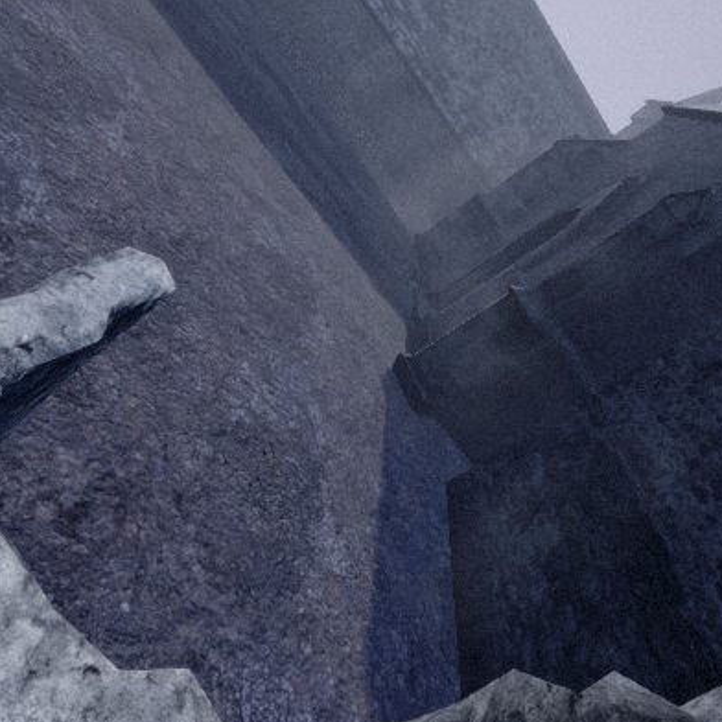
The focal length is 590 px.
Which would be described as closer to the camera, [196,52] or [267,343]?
[267,343]

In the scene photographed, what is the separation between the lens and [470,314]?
1115cm

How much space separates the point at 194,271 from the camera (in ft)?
20.5

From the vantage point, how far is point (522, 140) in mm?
23464

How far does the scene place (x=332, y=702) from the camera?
14.9 ft

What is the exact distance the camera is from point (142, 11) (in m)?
9.24

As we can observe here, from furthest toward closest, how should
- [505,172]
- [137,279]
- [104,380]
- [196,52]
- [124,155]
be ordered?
[505,172] → [196,52] → [124,155] → [104,380] → [137,279]

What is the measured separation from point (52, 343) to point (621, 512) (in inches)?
229

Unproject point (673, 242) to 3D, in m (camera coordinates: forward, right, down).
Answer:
(7.96, 4.56, -1.74)

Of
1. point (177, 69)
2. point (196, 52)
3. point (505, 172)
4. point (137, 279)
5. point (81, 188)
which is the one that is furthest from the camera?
point (505, 172)

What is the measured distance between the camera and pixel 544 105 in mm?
24566

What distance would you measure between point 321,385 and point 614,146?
11.2 m

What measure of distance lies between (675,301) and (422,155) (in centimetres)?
1524

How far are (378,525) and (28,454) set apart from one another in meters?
3.69

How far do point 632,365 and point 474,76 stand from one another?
17153mm

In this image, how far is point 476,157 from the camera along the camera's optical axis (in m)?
22.0

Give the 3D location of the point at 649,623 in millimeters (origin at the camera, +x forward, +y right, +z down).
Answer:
(5038, 2511, 2256)

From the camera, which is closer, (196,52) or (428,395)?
(428,395)

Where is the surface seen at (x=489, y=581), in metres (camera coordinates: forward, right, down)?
(6.77, 1.48, 2.45)

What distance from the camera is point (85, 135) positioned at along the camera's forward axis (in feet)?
19.6

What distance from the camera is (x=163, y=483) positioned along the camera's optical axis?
4.36m

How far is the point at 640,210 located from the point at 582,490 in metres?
6.21

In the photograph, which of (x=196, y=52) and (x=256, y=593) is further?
(x=196, y=52)
